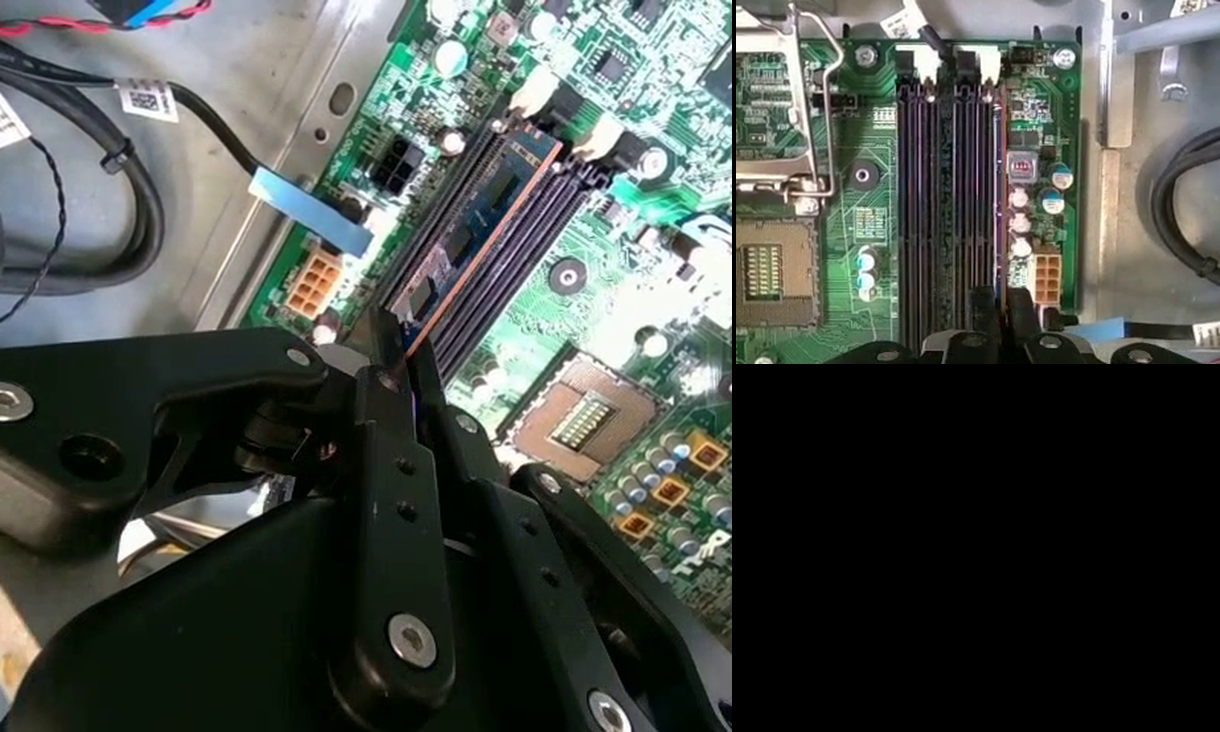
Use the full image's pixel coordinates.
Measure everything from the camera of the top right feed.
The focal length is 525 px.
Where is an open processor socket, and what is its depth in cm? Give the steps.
Location: (757, 275)
Edge pixels: (761, 222), (763, 325)
Size in the image = √((763 - 761)² + (325 - 222)²) = 103 px
True size ≈ 4.0 cm
Depth = focal length × true size / size in the image = 525 × 4.0 / 103 = 20.4 cm
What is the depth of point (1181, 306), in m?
0.219
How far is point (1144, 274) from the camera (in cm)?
21.7
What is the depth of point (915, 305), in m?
0.193
